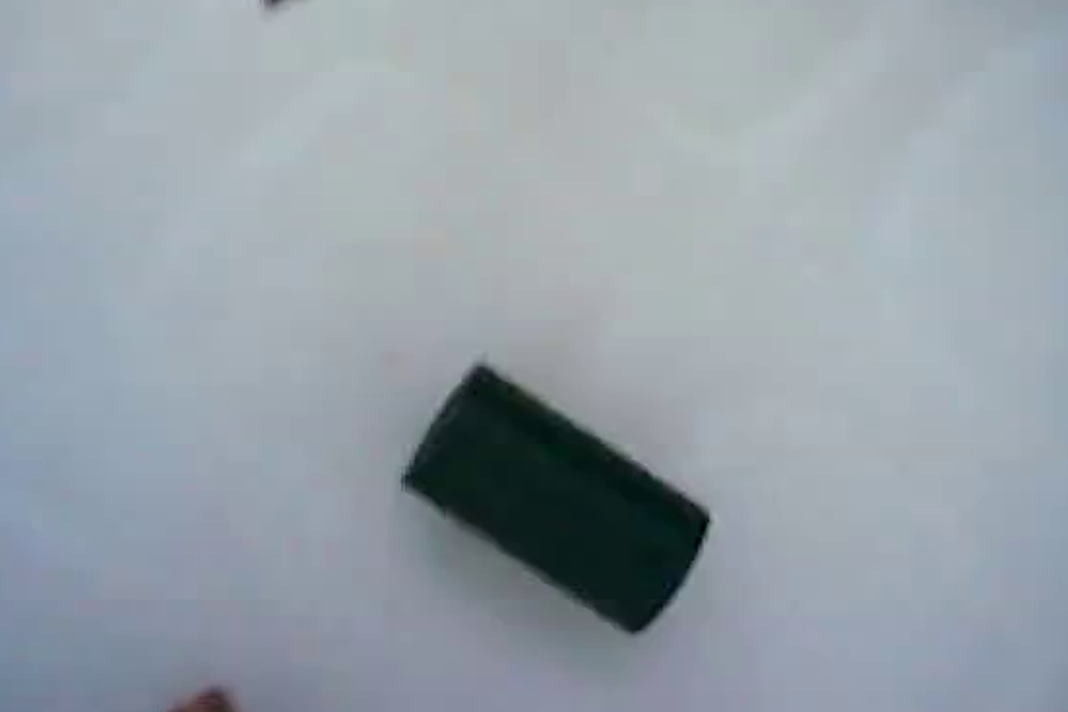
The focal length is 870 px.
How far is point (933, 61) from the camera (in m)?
0.259
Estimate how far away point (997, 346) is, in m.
0.268
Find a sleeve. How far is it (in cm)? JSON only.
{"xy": [555, 495], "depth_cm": 22.3}
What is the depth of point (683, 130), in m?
0.257
